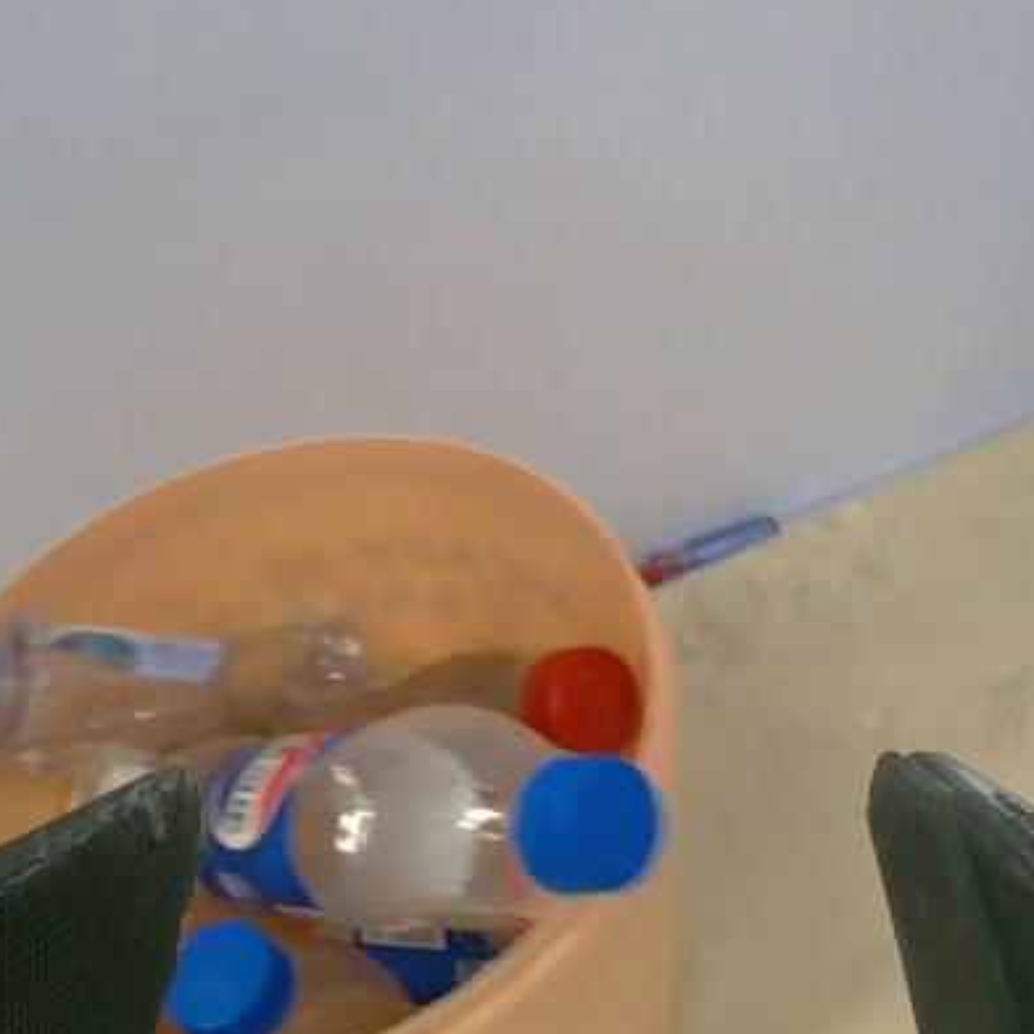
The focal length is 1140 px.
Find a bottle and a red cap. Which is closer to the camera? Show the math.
Bottle: at (407, 819), depth: about 30.7 cm
Red cap: at (578, 697), depth: about 37.0 cm
Comparison: 30.7 < 37.0
Closer to the camera: bottle
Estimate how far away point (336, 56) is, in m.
0.44
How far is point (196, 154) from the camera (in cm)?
43.7
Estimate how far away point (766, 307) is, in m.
0.61
